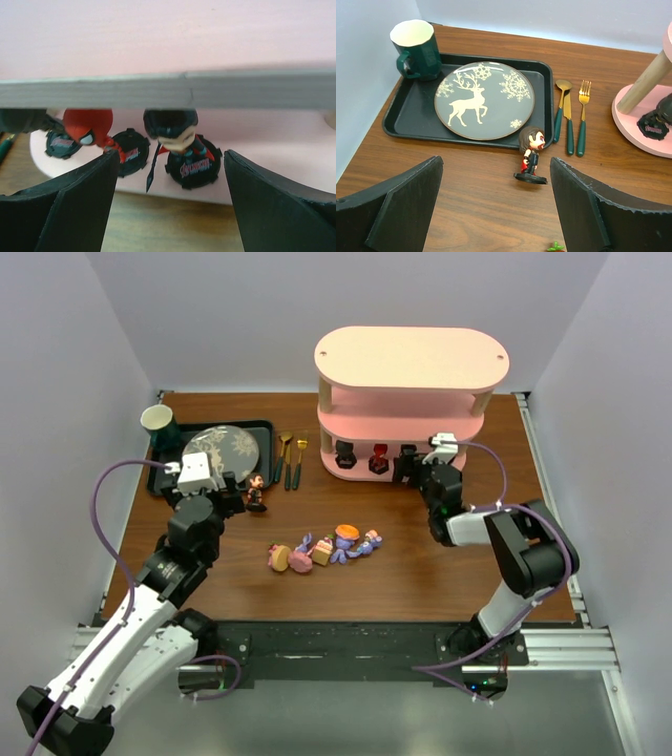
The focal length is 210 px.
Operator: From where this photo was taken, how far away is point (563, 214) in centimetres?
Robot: 11.4
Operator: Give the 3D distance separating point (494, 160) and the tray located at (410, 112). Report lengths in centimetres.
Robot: 21.4
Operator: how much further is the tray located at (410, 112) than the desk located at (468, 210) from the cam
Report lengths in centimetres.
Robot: 9.6
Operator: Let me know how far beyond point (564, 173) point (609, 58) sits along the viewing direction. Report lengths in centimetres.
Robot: 43.8
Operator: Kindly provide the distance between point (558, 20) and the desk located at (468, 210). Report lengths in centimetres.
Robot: 52.2
